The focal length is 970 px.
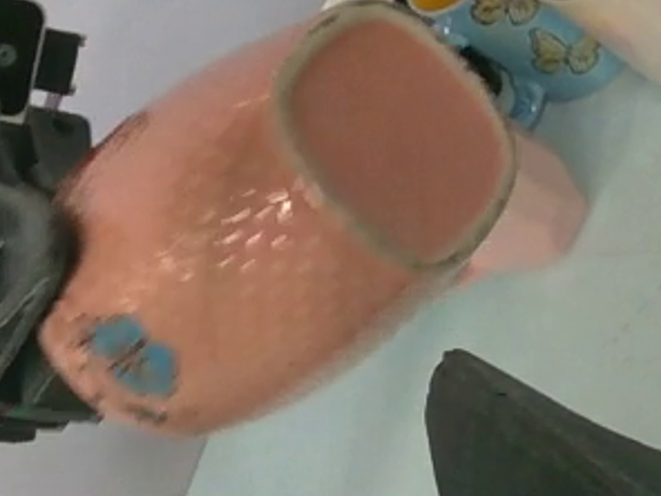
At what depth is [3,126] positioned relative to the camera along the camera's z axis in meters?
0.297

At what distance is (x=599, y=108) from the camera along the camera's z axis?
1.949ft

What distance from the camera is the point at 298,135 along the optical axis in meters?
0.172

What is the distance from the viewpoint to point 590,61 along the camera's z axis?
0.576m

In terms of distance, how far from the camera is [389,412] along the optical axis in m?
0.629

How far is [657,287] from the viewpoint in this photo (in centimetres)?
51.7

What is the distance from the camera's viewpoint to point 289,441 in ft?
2.288

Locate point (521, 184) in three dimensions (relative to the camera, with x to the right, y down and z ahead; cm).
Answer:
(9.6, -3.3, 52.5)

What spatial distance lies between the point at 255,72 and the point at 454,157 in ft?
0.132

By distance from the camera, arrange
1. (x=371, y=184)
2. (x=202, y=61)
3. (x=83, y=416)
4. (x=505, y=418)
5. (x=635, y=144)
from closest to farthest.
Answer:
(x=505, y=418)
(x=371, y=184)
(x=83, y=416)
(x=635, y=144)
(x=202, y=61)

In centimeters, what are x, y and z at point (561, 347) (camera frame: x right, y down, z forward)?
(12.1, 5.4, 54.7)

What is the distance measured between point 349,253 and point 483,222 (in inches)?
1.08

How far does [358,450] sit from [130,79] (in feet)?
1.199

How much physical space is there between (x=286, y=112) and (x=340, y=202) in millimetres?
18

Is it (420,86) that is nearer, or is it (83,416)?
(420,86)

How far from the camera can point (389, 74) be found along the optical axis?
7.21 inches

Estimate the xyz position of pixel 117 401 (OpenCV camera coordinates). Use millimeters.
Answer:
(-47, 34, 208)

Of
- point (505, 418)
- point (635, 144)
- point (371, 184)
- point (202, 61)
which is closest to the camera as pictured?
point (505, 418)

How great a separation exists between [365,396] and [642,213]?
0.214 meters

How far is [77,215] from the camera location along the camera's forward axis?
0.679ft

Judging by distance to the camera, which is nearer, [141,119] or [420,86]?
[420,86]

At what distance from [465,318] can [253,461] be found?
0.214 metres

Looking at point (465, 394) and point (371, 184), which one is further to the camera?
point (371, 184)
